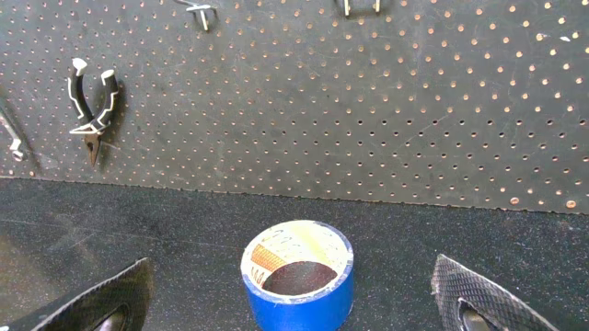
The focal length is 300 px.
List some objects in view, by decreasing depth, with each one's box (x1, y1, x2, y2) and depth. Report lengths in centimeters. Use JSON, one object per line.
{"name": "metal wrench", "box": [0, 108, 25, 162], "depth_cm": 54.1}
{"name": "black pliers", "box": [68, 58, 119, 166], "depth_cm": 44.2}
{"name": "black pegboard", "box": [0, 0, 589, 212], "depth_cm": 31.0}
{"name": "blue tape roll", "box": [241, 221, 353, 331], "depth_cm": 22.2}

